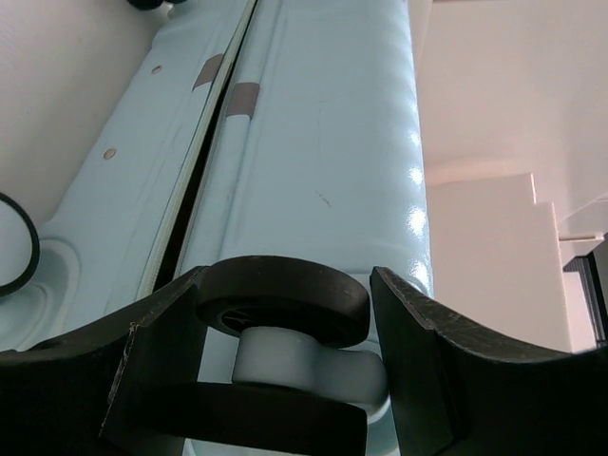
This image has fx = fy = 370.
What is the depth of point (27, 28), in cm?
24.8
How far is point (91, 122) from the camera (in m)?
0.294
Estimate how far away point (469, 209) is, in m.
0.941
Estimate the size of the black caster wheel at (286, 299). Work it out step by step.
Physical size ~ 4.9 cm
Edge pixels: (201, 289), (370, 309)
Apparent size = sqrt((370 - 201)**2 + (309 - 289)**2) = 170 px
